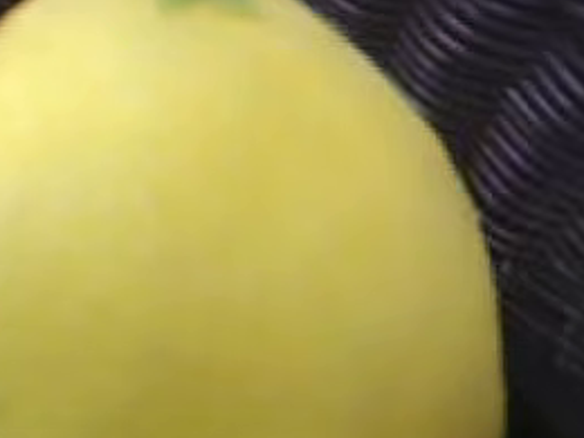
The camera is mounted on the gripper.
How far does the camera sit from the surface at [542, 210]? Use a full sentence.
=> As far as I can tell, the surface at [542, 210] is 7.6 inches from the camera.
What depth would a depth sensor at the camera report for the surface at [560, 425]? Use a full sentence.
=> Along the camera's viewing axis, the surface at [560, 425] is 3.9 inches out.
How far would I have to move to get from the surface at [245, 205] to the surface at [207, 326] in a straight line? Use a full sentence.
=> The actual distance between the surface at [245, 205] and the surface at [207, 326] is close to 0.3 inches.
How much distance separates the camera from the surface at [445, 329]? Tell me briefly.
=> The depth of the surface at [445, 329] is 3.4 inches.
